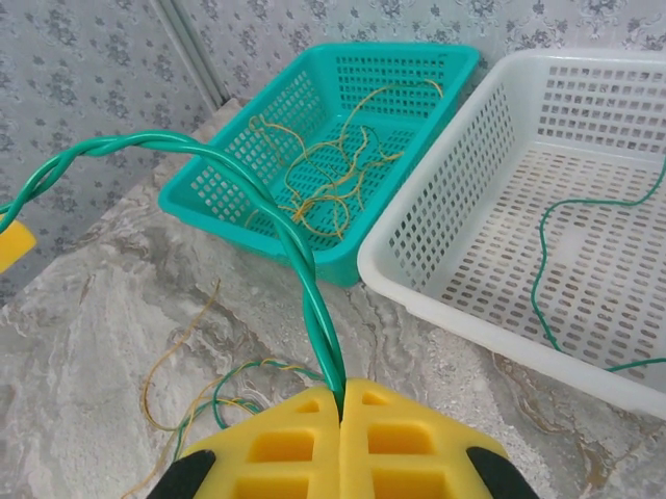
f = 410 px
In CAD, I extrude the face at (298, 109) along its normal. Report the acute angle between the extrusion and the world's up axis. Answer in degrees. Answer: about 80 deg
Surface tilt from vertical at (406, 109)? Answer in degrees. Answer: about 15 deg
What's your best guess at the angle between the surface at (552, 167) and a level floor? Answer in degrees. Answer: about 1 deg
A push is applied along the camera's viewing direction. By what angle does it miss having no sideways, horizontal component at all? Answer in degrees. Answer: about 42 deg
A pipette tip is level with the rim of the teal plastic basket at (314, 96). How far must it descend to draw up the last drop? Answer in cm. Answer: about 10.0 cm
